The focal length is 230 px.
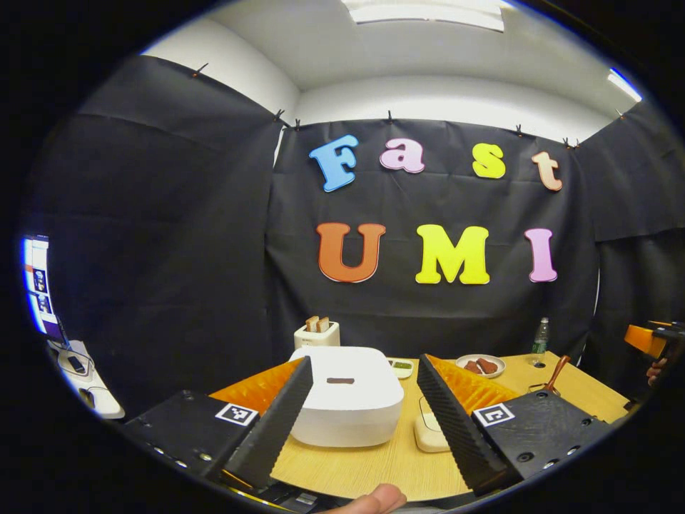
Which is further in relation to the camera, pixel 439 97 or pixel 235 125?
pixel 439 97

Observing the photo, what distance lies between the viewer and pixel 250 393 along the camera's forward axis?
87 millimetres

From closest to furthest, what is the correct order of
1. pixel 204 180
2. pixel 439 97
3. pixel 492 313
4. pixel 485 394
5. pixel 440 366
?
pixel 485 394 < pixel 440 366 < pixel 204 180 < pixel 492 313 < pixel 439 97

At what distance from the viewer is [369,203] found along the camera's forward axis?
104.2 cm

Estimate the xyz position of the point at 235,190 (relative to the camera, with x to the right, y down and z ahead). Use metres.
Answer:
(-0.477, -0.325, 0.885)

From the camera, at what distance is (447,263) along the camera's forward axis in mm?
935

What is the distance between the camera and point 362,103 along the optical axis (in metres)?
1.25

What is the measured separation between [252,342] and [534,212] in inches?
60.74

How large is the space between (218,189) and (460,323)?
48.50 inches

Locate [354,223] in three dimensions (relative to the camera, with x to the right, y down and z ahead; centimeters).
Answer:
(5.6, -17.9, 104.7)

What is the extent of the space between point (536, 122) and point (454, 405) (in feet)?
5.81

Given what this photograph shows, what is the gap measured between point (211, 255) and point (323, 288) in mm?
520

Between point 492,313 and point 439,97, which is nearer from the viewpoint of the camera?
point 492,313

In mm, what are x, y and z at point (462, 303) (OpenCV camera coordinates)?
(526, 236, 883)

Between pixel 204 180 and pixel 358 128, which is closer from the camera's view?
pixel 204 180

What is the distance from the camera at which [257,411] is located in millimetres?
69

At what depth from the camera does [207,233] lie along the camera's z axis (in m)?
0.79

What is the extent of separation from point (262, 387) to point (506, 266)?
108.3 cm

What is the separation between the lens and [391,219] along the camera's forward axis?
1.01 metres

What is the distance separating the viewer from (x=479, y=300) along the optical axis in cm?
86.0

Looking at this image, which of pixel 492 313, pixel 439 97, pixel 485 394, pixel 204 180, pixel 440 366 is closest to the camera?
pixel 485 394

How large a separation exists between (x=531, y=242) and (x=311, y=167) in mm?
1185

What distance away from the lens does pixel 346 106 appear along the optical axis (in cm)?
129.0
